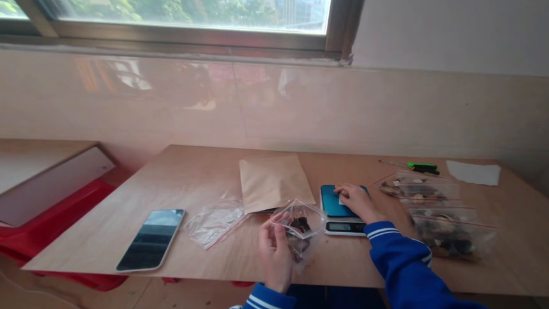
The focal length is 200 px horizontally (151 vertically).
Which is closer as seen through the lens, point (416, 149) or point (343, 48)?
point (343, 48)

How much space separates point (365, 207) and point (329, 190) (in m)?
0.142

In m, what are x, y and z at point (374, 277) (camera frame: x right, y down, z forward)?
(0.198, 0.324, 0.361)

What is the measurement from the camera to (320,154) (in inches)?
30.17

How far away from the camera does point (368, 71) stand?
525 mm

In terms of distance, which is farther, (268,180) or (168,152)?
(168,152)

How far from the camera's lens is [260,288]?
29.6 cm

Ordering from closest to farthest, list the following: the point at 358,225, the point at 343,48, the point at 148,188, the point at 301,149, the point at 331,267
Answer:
the point at 331,267
the point at 358,225
the point at 343,48
the point at 148,188
the point at 301,149

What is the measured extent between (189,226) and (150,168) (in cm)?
34.3

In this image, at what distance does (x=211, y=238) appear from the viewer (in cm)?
45.2

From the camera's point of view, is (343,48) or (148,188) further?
(148,188)

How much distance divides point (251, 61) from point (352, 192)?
511mm

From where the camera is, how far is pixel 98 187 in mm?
878

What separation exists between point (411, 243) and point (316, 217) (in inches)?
6.71

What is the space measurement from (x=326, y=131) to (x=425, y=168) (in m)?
0.366

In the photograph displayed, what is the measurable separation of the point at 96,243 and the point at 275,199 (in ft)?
1.245

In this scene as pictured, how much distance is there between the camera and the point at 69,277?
0.863m

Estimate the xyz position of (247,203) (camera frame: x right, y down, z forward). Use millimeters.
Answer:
(-62, 160, 500)

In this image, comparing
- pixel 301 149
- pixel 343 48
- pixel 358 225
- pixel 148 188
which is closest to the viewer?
pixel 358 225

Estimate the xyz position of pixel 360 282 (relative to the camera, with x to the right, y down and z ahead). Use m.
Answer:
(0.165, 0.326, 0.355)

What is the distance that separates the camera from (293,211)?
16.78 inches

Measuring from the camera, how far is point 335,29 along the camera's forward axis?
1.556ft

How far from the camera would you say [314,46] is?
0.513 meters
